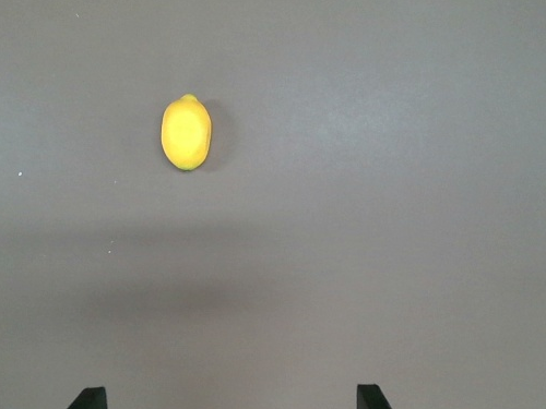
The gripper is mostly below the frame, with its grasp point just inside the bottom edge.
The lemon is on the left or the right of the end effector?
left

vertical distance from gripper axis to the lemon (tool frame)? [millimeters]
up: 151

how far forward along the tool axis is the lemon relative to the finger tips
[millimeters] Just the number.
352

